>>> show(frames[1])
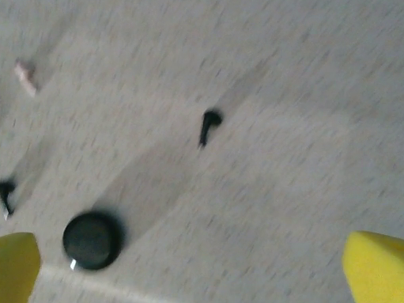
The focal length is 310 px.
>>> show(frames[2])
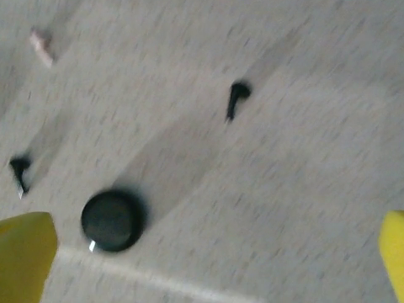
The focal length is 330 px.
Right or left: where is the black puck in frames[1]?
Left.
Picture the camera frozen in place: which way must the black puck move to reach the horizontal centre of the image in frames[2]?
Right.
